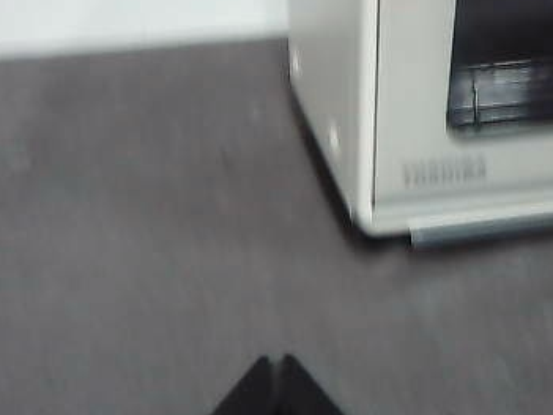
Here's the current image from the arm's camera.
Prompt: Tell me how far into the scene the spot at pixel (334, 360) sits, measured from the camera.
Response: 31.4 centimetres.

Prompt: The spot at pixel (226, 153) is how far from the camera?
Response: 49.2 centimetres.

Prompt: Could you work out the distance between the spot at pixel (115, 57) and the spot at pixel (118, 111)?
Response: 13.7 centimetres.

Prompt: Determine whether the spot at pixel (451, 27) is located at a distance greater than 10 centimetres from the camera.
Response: Yep.

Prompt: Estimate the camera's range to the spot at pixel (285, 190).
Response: 44.7 centimetres.

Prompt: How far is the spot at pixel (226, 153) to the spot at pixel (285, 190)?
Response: 6.6 centimetres.

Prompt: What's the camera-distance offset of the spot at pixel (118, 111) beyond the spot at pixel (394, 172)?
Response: 23.1 centimetres.

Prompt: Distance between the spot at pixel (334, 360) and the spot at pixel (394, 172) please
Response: 9.2 centimetres.

